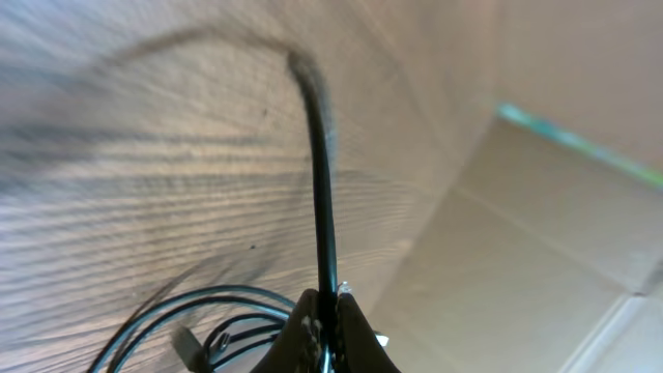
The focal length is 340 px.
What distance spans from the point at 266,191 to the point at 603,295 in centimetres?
83.1

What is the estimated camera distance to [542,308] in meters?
0.77

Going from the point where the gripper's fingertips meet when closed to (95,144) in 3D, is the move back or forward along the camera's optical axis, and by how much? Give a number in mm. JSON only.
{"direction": "forward", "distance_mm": 31}

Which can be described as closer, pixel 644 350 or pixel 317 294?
pixel 317 294

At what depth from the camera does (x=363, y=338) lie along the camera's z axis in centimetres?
6.5

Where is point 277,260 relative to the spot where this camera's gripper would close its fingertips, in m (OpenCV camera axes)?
(-0.049, 0.032, 0.206)

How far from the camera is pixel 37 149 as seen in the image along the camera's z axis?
0.11m

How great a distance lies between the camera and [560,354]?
29.32 inches

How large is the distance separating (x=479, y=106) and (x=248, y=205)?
52.9cm

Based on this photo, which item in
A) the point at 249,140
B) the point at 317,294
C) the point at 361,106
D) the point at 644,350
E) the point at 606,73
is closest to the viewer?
the point at 317,294

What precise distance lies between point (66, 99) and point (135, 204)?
2.22 inches

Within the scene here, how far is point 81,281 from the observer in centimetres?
15.3

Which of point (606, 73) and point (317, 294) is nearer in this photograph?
point (317, 294)

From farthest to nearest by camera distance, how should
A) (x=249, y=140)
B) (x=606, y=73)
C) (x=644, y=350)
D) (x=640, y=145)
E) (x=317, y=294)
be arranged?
1. (x=644, y=350)
2. (x=640, y=145)
3. (x=606, y=73)
4. (x=249, y=140)
5. (x=317, y=294)

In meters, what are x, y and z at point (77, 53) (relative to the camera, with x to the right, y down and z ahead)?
(-0.081, -0.043, 0.106)

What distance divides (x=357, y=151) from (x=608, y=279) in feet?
2.42

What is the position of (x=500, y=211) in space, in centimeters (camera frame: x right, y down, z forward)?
(41.0, 6.0, 81.6)

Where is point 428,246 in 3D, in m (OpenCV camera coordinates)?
(0.252, 0.155, 0.885)

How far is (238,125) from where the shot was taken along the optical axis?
178mm

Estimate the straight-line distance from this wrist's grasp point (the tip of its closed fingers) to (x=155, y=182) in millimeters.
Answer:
108

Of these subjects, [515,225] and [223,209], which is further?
[515,225]

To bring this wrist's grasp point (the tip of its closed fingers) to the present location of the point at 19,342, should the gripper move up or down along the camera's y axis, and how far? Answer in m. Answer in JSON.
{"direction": "down", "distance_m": 0.034}

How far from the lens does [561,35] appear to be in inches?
15.98

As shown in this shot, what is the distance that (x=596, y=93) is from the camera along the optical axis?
0.49 meters

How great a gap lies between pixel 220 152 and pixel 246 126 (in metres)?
0.02

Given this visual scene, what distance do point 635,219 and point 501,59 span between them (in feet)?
1.59

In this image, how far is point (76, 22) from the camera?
102 mm
